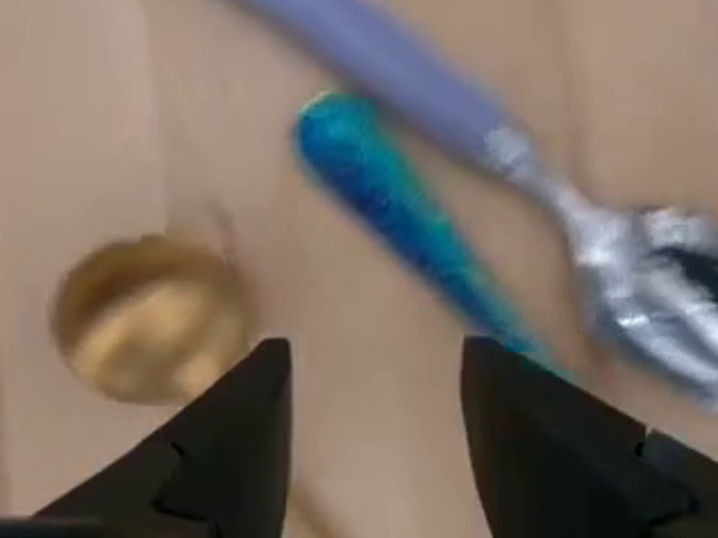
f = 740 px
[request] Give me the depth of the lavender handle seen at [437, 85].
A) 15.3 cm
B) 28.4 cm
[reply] A
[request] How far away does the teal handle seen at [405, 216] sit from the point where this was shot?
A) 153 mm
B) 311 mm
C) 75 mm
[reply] A
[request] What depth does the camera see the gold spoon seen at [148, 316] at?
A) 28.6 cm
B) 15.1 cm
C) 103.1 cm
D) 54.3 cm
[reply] B
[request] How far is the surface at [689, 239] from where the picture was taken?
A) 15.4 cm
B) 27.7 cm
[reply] A
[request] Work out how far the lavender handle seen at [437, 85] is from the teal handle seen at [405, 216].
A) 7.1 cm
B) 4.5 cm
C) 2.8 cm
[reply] C
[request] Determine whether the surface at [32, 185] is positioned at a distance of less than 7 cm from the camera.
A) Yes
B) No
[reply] B
